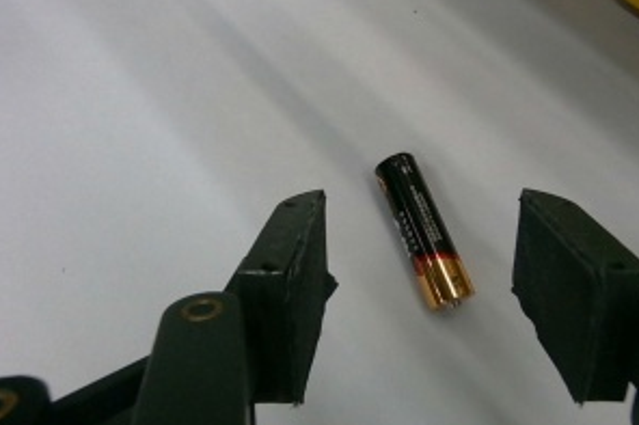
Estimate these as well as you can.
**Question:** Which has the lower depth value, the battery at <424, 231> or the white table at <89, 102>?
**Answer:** The battery is closer.

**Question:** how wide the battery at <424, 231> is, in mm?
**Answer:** My estimate is 13 mm.

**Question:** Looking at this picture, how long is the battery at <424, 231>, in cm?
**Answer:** 5.1 cm, roughly.

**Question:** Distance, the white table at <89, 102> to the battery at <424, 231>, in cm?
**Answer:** Estimated: 13.7 cm.

